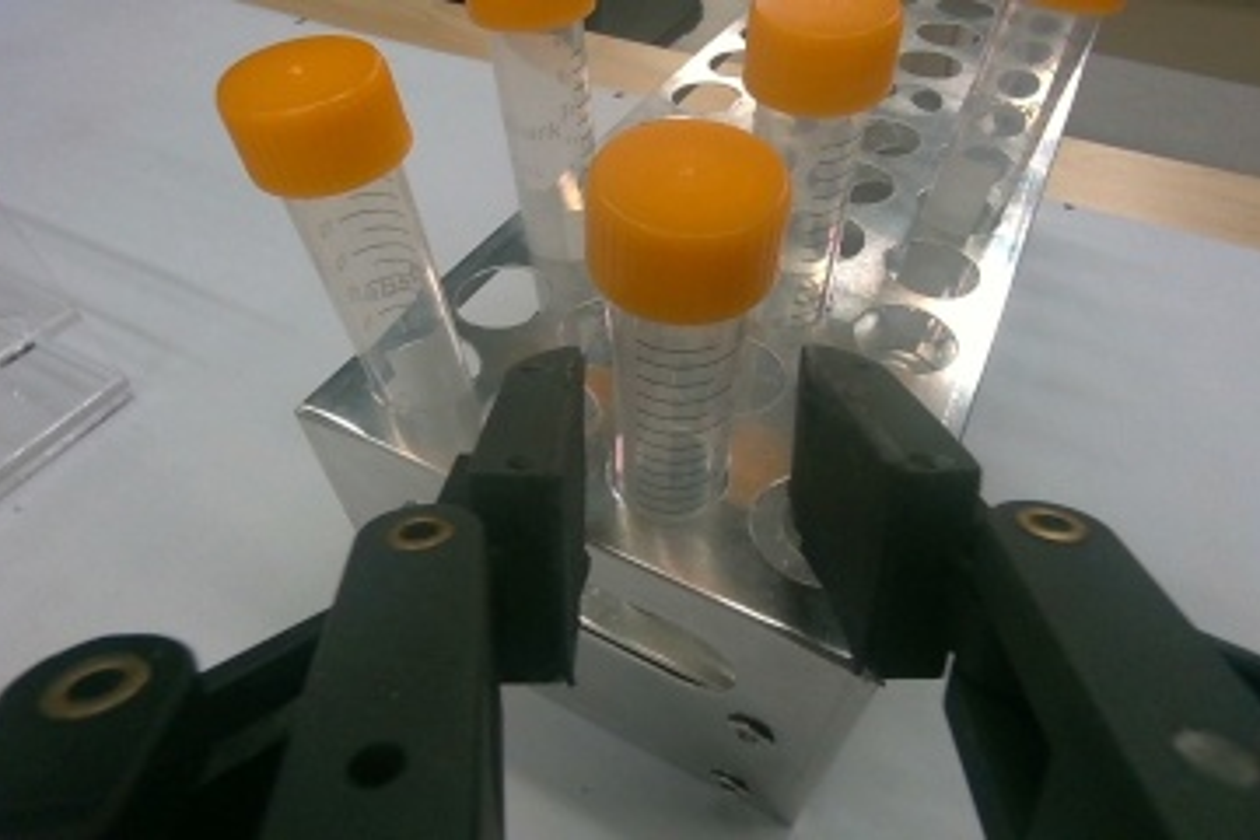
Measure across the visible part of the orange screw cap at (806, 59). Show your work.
Actual span ≈ 1.9 cm
Edge pixels: (747, 59), (894, 59)
Span in pixels = 894 - 747 = 147 px
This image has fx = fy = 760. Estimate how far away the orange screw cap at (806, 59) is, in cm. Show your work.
Depth = focal length × actual span / span in pixels = 760 × 1.9 / 147 = 9.8 cm
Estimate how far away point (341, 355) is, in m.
0.240
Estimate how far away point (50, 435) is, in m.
0.210
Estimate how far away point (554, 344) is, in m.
0.137
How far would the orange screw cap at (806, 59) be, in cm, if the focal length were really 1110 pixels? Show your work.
Depth = focal length × actual span / span in pixels = 1110 × 1.9 / 147 = 14.3 cm
